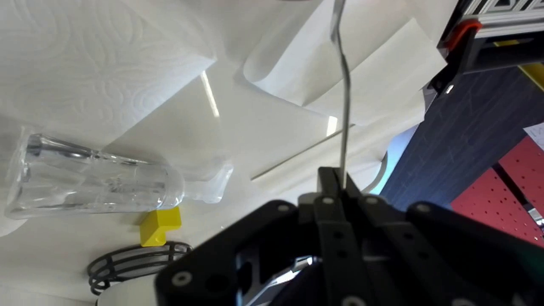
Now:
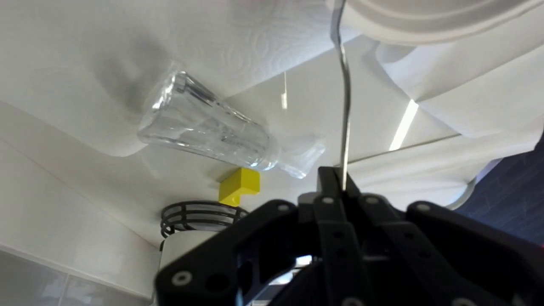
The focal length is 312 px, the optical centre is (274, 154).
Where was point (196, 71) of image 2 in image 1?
[55, 130]
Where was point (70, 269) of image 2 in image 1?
out of view
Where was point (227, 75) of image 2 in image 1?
[92, 126]
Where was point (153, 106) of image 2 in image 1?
[18, 177]
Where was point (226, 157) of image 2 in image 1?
[124, 206]
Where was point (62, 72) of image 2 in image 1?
out of view
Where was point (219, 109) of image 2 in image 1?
[100, 162]
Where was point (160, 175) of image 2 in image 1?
[68, 236]
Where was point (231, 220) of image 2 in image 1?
[166, 257]
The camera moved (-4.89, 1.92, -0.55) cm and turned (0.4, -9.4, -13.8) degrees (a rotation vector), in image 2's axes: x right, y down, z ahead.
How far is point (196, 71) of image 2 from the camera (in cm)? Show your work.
In image 1: (55, 130)
Lens distortion: small
Without the rotation = (55, 130) rotated by (-0.4, 9.4, 13.8) degrees = (134, 93)
Parallax in x = 134 - 196 = -62 px
Pixels from centre = 134 - 274 = -140 px
Depth = (focal length * move right - pixels from centre * move ahead) / parallax = (312 * (-4.89) - (-140) * (-0.55)) / (-62) = (-1525.68 - 77) / (-62) = -1602.68 / (-62) = 25.8 cm
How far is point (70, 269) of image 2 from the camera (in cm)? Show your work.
In image 1: out of view, so can't triangulate
Estimated depth ≈ 44.9 cm
